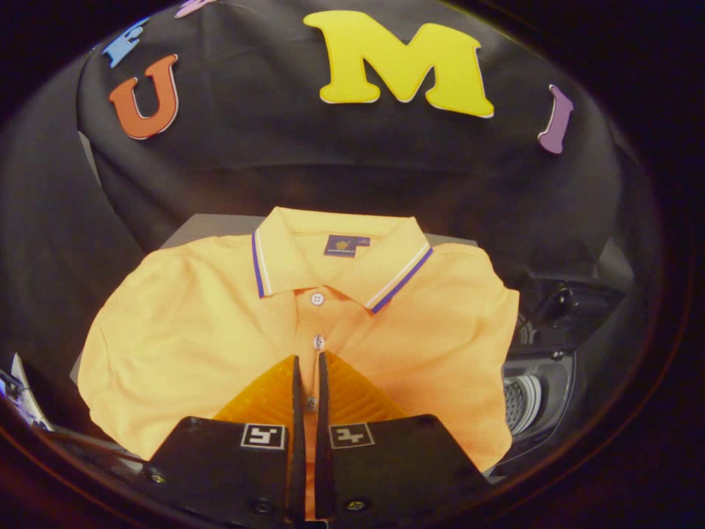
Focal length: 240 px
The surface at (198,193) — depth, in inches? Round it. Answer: 24 inches.
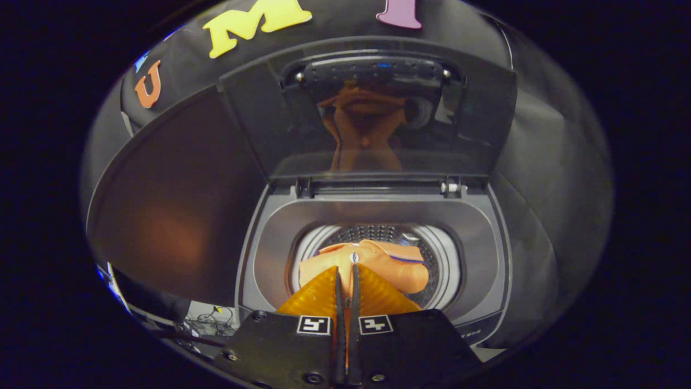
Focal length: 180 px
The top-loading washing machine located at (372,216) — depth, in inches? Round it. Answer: 11 inches.
